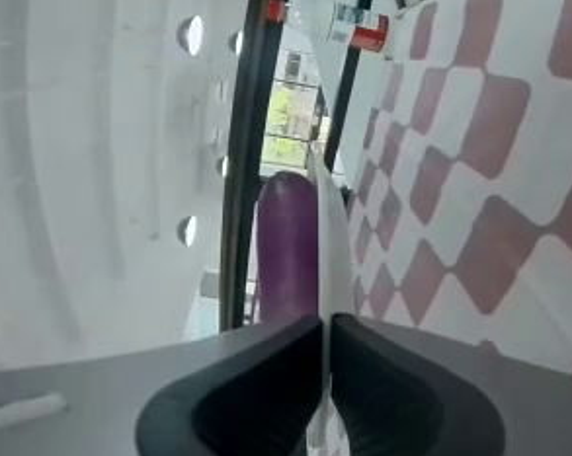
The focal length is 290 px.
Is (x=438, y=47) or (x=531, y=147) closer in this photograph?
(x=531, y=147)

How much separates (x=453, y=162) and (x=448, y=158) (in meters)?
0.012

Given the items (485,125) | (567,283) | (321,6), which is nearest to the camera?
(567,283)

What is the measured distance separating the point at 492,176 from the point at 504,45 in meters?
0.118

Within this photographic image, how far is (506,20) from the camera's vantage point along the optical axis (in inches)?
6.73

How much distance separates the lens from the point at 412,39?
363 millimetres

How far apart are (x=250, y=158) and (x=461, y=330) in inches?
23.11

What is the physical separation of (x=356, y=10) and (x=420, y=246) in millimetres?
372

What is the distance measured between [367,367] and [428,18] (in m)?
0.434

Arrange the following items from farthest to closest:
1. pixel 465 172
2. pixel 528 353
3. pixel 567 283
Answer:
1. pixel 465 172
2. pixel 528 353
3. pixel 567 283

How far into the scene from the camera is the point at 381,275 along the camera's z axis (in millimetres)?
426

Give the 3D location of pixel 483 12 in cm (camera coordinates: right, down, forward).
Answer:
(19.0, -20.9, 20.1)

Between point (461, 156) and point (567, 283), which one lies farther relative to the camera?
point (461, 156)

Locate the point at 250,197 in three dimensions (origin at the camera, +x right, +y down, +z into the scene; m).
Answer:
(-0.091, -0.077, 0.762)

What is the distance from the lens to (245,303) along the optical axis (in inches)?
38.65

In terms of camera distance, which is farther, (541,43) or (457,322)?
(457,322)

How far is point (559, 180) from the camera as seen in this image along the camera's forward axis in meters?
0.137

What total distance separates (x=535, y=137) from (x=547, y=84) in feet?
0.129

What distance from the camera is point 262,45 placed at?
1.820 feet

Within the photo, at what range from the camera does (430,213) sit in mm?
302

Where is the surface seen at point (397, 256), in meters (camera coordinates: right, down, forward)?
(0.148, 0.041, 0.381)

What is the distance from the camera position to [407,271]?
1.138 feet

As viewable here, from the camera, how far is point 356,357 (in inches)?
3.75
